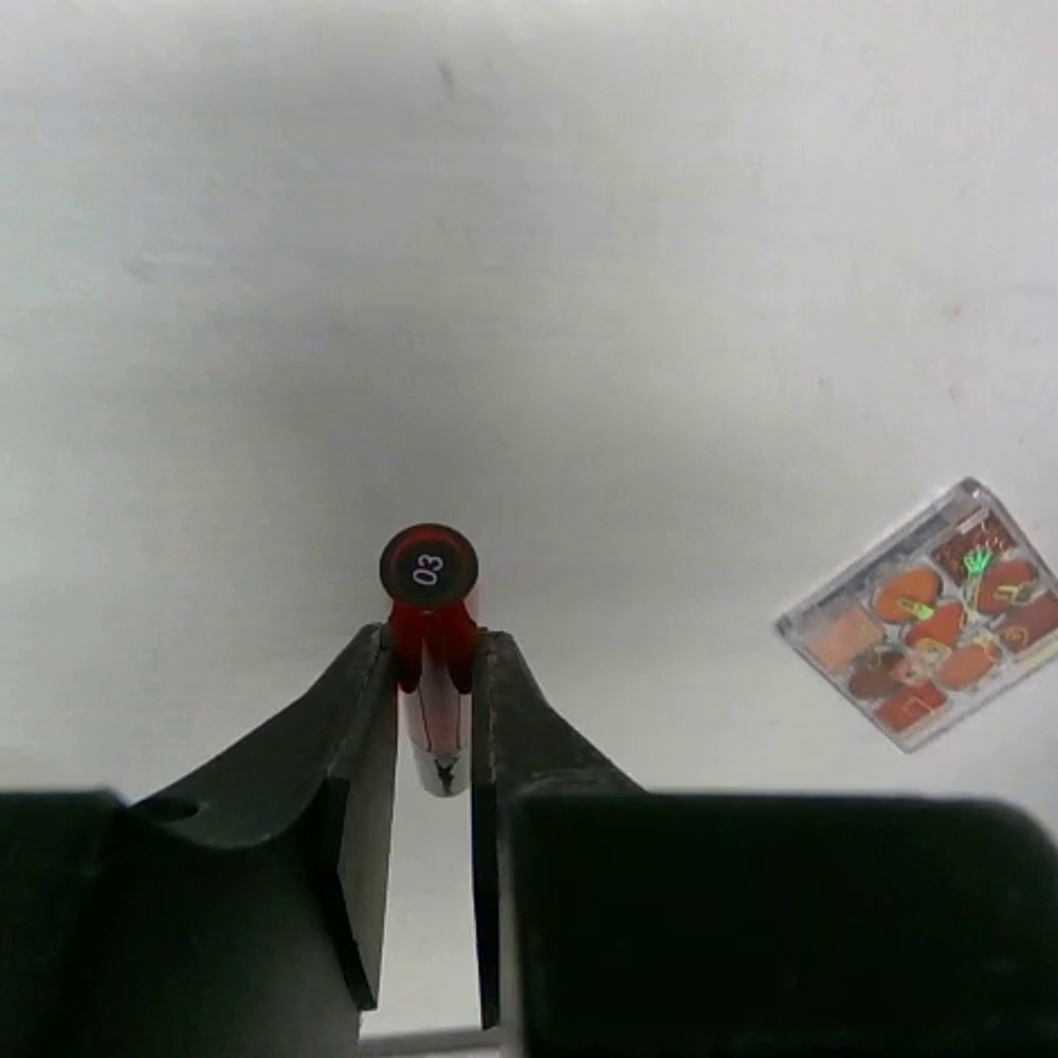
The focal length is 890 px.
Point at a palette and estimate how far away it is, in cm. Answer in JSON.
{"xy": [933, 645], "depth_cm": 25.8}
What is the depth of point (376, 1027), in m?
0.35
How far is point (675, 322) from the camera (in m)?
0.19
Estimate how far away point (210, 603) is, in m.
0.22
